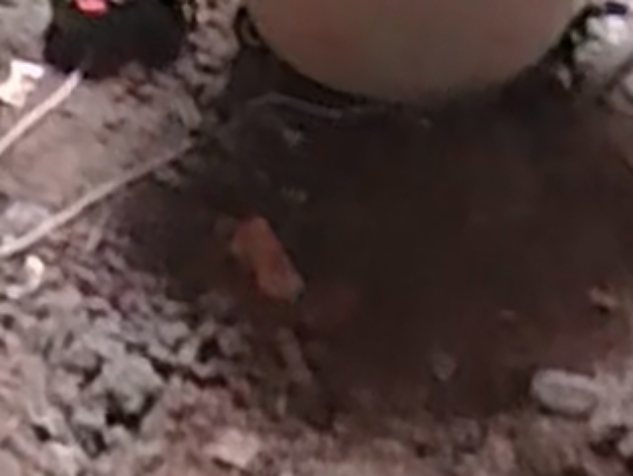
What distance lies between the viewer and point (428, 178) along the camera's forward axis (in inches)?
25.77

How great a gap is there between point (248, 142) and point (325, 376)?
129 millimetres

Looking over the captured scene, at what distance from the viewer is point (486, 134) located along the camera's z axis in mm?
674

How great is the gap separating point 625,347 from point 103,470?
0.200m

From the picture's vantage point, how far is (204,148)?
66.5 cm

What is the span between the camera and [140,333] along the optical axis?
591 mm

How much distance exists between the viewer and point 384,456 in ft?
1.858

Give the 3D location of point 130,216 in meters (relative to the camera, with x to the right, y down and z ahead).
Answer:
(-0.076, -0.009, 0.635)

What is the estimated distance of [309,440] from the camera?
57.2 centimetres

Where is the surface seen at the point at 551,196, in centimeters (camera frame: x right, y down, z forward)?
(9.6, -1.7, 63.6)

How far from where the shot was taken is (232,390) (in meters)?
0.582

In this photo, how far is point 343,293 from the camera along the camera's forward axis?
608 mm

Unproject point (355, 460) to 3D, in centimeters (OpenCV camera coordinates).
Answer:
(1.4, 8.0, 56.6)

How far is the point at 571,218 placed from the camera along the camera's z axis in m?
0.621
